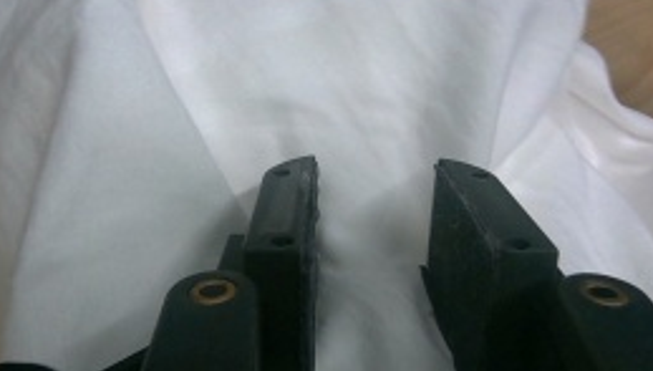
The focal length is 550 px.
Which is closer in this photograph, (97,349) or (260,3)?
(97,349)

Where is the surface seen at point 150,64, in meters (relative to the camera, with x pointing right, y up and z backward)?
(-0.039, 0.026, -0.119)

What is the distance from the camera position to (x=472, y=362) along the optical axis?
0.272ft

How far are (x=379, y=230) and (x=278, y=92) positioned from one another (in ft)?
0.139

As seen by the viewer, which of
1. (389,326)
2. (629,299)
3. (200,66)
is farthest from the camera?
(200,66)

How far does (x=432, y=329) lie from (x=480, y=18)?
91 millimetres

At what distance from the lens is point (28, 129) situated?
0.389ft

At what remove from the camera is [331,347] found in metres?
0.099

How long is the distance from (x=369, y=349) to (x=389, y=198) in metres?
0.041

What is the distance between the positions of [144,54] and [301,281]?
0.228ft

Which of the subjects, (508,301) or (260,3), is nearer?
(508,301)

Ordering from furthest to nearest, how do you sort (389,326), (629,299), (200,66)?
1. (200,66)
2. (389,326)
3. (629,299)

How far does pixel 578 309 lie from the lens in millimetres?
69

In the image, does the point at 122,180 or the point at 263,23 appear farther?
the point at 263,23

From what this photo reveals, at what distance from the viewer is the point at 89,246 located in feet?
0.325

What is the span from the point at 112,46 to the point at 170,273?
51 millimetres

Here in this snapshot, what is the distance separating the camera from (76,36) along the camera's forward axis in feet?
0.381

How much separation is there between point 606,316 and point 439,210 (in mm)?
38

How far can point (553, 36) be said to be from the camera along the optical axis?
164 mm

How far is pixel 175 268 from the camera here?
101 millimetres

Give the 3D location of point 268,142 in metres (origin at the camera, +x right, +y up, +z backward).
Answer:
(-0.014, 0.010, -0.130)

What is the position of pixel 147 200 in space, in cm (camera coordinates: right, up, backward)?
(-3.5, -0.3, -10.6)

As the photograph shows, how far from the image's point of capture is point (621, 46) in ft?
1.124
